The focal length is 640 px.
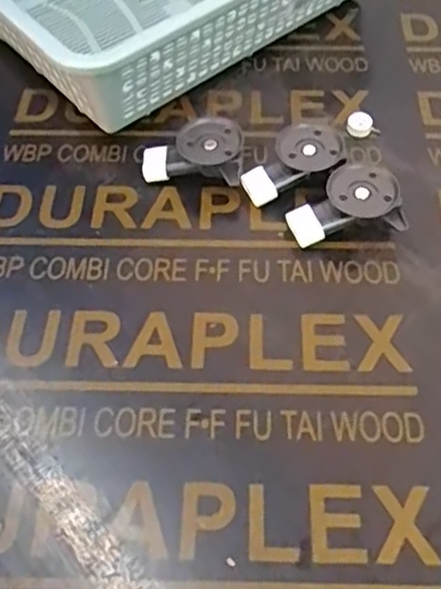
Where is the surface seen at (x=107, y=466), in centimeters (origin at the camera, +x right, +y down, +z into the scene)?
(-5.7, 8.7, 32.5)

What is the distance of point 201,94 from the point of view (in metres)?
0.471

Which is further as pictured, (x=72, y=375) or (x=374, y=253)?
(x=374, y=253)

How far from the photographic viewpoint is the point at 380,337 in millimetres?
363

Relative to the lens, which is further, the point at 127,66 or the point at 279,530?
the point at 127,66

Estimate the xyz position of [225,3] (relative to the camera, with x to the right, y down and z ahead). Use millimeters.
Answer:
(3, -191, 411)

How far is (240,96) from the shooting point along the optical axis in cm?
47.1

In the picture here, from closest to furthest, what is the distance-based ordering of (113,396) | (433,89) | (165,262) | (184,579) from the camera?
(184,579)
(113,396)
(165,262)
(433,89)

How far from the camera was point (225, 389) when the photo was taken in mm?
349

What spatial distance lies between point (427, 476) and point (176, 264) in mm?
185

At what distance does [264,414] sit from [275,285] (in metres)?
0.082

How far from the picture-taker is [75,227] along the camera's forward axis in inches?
16.09

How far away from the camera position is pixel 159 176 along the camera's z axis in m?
0.423

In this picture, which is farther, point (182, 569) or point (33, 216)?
point (33, 216)

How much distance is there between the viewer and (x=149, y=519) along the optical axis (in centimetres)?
31.2

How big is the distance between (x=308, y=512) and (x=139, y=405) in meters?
0.102

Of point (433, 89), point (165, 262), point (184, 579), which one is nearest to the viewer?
point (184, 579)

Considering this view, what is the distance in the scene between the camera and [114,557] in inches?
11.90

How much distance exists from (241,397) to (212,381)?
0.059ft

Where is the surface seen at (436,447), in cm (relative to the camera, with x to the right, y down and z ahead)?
(11.1, 7.8, 32.8)

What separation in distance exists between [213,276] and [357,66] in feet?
0.746

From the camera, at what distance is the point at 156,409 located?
0.341m
